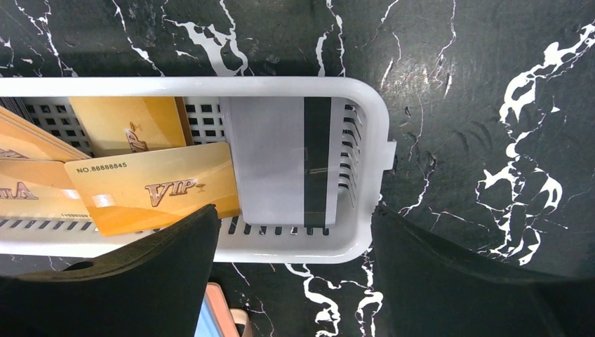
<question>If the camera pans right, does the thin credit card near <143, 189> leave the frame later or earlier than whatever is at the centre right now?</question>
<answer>earlier</answer>
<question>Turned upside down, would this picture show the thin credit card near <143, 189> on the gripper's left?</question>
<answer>no</answer>
